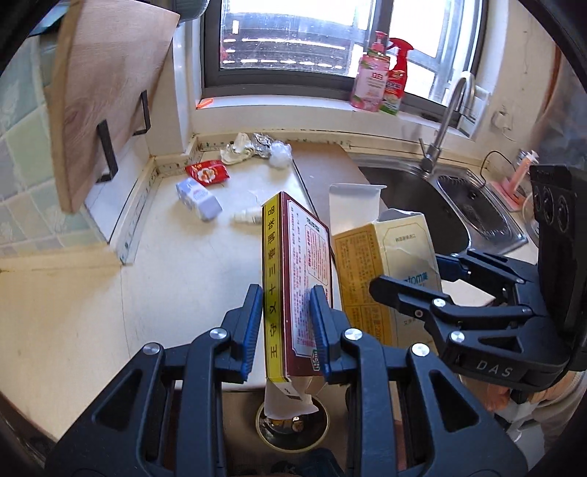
Give me the range from the camera to the surface at column 218, row 212.
(A) 139.7 centimeters
(B) 71.2 centimeters
(C) 36.3 centimeters
Answer: C
What is the true 3D distance from the surface at column 343, row 182 to the surface at column 129, row 92?
(A) 20.7 centimeters
(B) 42.6 centimeters
Answer: B
What distance separates the surface at column 369, row 357 from the surface at column 218, row 212?
(A) 34.1 centimeters
(B) 71.6 centimeters
(C) 16.3 centimeters
(D) 7.8 centimeters
Answer: A
Distance, the surface at column 294, row 150 to the surface at column 441, row 89?
(A) 78.1 centimeters
(B) 15.6 centimeters
(C) 26.7 centimeters
(D) 45.7 centimeters
Answer: A
How much distance separates the camera from the surface at column 441, row 89?
(A) 130.0 centimeters
(B) 66.6 centimeters
Answer: B
